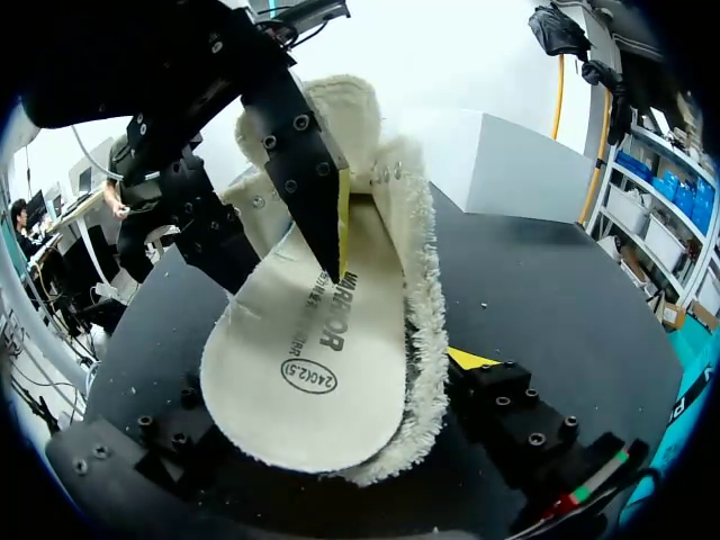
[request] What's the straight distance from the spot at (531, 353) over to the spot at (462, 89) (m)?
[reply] About 1.518m apart.
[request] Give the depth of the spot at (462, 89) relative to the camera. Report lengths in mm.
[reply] That's 1023mm.
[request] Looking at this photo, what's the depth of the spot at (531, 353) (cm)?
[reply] About 12.7cm from the camera.
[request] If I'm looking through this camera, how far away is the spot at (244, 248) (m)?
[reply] It's about 0.095m away.
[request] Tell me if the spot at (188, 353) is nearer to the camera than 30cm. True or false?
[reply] true
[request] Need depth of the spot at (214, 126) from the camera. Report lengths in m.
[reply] Roughly 1.120m.
